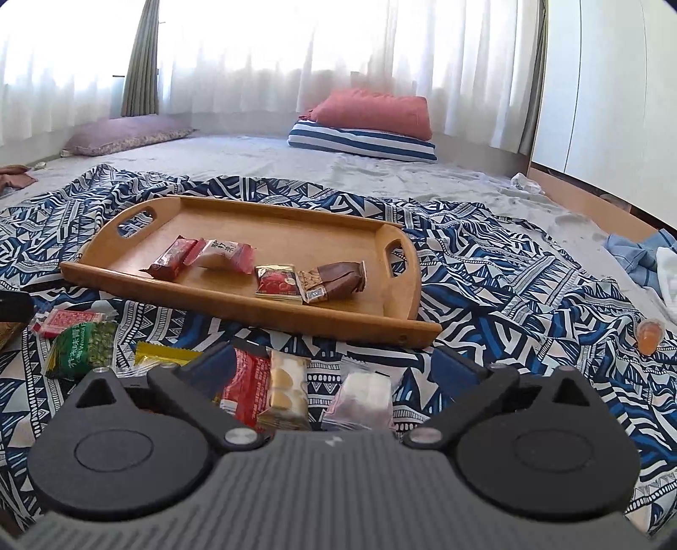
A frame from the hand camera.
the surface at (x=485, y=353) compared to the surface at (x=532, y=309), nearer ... surface at (x=485, y=353)
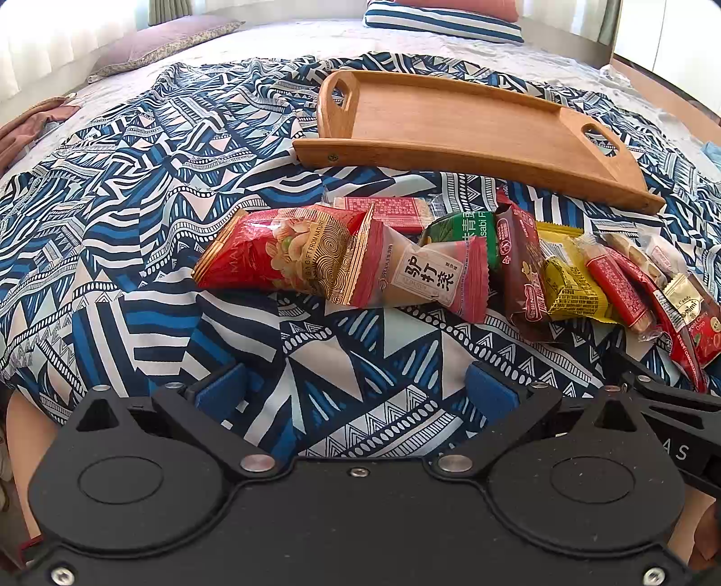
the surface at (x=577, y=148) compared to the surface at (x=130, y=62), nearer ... surface at (x=577, y=148)
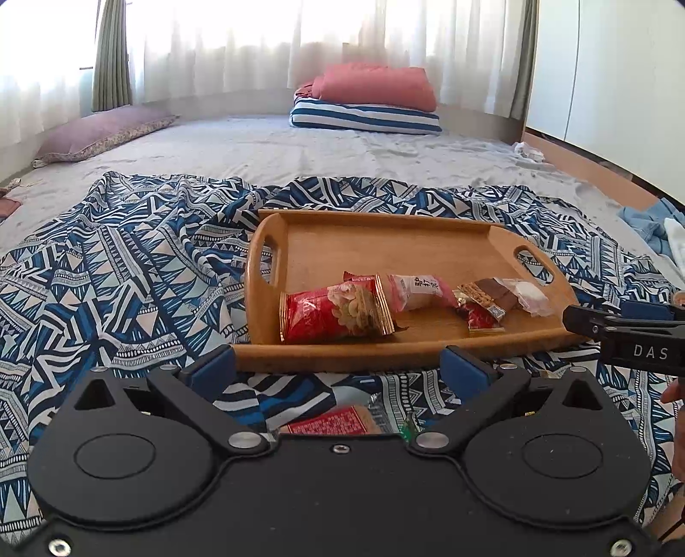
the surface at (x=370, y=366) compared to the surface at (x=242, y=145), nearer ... surface at (x=370, y=366)
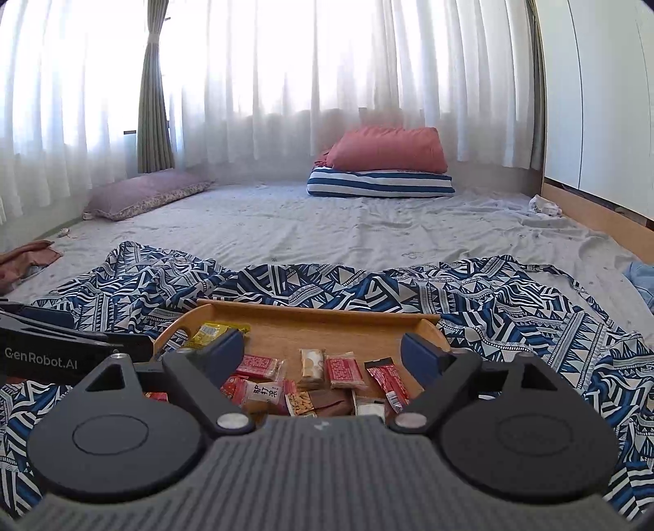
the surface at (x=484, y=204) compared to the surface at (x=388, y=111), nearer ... surface at (x=484, y=204)
